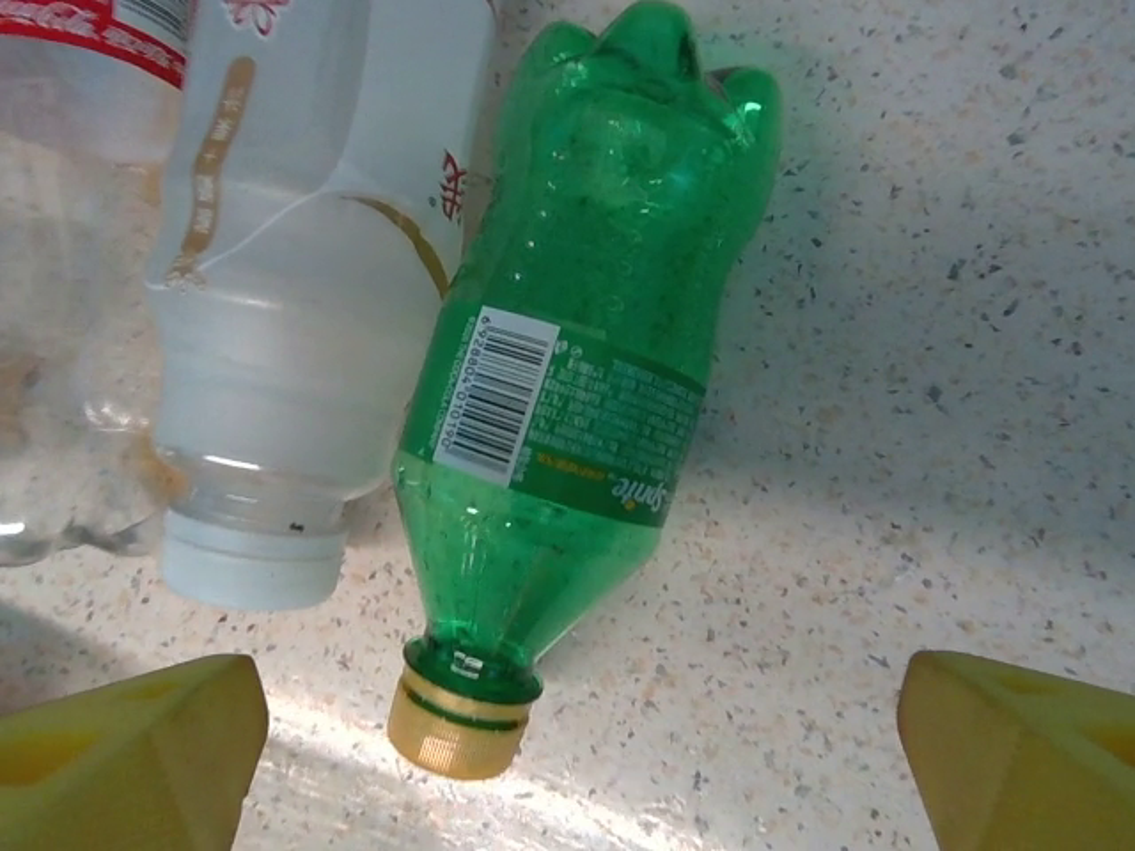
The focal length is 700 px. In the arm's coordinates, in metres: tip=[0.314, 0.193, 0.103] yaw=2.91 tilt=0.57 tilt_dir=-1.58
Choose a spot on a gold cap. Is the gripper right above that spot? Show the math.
Gold cap: pixel (453, 718)
Where the gripper would land: (627, 595)
Offset right in the image ≈ -0.034 m
Offset up in the image ≈ -0.019 m
Image right, in the arm's axes = (cos(yaw), sin(yaw)) = (cos(2.91), sin(2.91)) = (-0.973, 0.230)
Image up, in the arm's axes = (-sin(yaw), cos(yaw)) = (-0.230, -0.973)
Move = offset right * image right + offset up * image up = -0.034 * (-0.973, 0.230) + (-0.019) * (-0.230, -0.973) = (0.037, 0.011) m
Goal = tip + move = (0.314, 0.193) + (0.037, 0.011) = (0.351, 0.204) m
Distance to move = sqrt(0.037^2 + 0.011^2) = 0.039 m
Lined up (within 0.02 m)? 0.039 >= 0.02, so no
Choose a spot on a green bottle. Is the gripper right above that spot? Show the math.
Green bottle: pixel (586, 392)
Where the gripper would land: (627, 595)
Offset right in the image ≈ -0.003 m
Offset up in the image ≈ 0.046 m
Image right, in the arm's axes = (cos(yaw), sin(yaw)) = (cos(2.91), sin(2.91)) = (-0.973, 0.230)
Image up, in the arm's axes = (-sin(yaw), cos(yaw)) = (-0.230, -0.973)
Move = offset right * image right + offset up * image up = -0.003 * (-0.973, 0.230) + 0.046 * (-0.230, -0.973) = (-0.008, -0.045) m
Goal = tip + move = (0.314, 0.193) + (-0.008, -0.045) = (0.306, 0.148) m
Distance to move = sqrt((-0.008)^2 + (-0.045)^2) = 0.046 m
Lined up (within 0.02 m)? 0.046 >= 0.02, so no
